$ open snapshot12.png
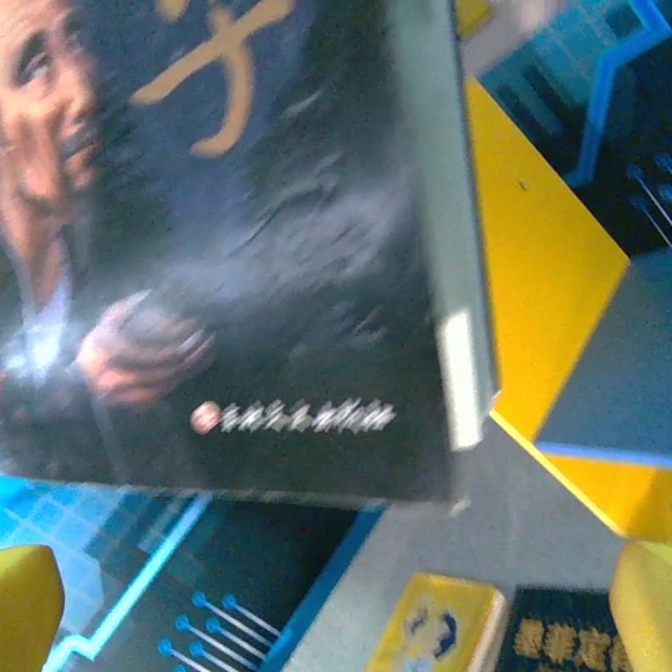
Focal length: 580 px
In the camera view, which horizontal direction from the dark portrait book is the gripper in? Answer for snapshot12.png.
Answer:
Right.
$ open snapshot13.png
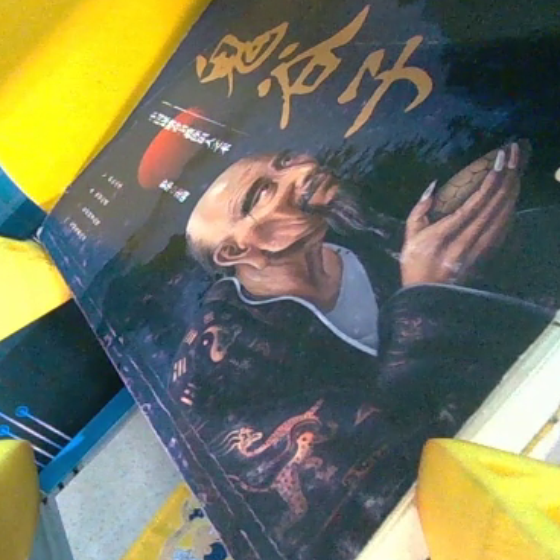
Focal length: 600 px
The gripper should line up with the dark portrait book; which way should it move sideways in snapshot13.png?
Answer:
Right.
